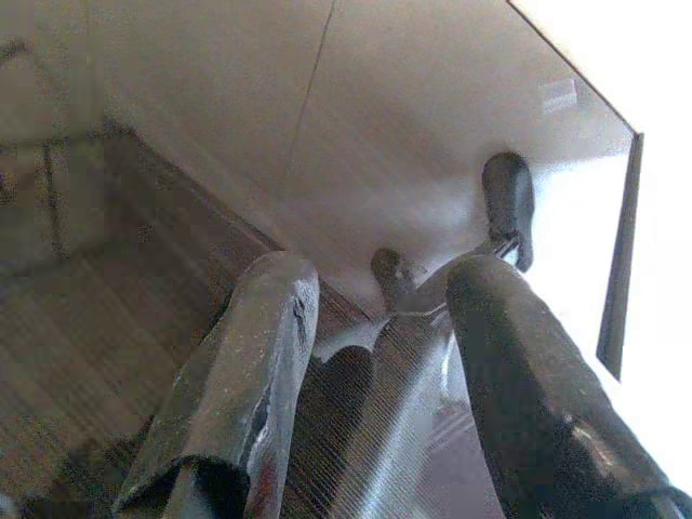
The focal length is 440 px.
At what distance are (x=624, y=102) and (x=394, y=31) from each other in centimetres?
30.9

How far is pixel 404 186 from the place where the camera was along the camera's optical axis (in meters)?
0.681

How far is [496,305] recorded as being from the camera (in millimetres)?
74

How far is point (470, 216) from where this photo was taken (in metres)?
0.660

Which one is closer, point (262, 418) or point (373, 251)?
point (262, 418)

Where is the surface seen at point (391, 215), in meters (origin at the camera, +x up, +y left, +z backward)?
(0.071, -0.066, -0.706)

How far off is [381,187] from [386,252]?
10.8 centimetres

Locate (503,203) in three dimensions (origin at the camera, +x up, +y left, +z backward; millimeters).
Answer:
(78, -214, -615)

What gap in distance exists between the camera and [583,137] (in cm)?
55.8

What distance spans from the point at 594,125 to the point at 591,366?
580 millimetres

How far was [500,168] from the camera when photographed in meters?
0.621

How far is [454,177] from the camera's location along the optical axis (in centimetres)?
65.1

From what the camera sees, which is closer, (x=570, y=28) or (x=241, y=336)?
(x=241, y=336)

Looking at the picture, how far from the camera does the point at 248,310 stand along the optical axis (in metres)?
0.070

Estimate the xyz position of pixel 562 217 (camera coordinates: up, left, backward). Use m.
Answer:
(0.060, -0.301, -0.622)

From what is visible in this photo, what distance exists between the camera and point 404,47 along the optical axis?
0.611 meters

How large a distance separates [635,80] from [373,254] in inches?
16.18

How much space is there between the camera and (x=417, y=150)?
2.141ft

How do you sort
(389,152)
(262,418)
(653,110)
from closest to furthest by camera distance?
(262,418), (653,110), (389,152)

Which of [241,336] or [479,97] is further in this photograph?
[479,97]

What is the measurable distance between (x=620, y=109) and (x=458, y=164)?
0.207 metres

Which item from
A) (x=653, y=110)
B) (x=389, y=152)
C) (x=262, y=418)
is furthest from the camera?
(x=389, y=152)

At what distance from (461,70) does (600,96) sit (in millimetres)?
179
